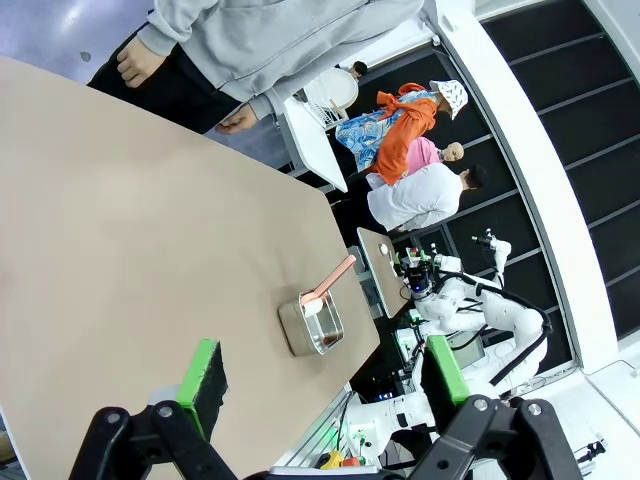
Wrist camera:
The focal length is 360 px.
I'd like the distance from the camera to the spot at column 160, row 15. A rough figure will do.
about 50 centimeters

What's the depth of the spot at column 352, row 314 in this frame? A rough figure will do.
about 108 centimeters

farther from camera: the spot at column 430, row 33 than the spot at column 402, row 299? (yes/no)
yes

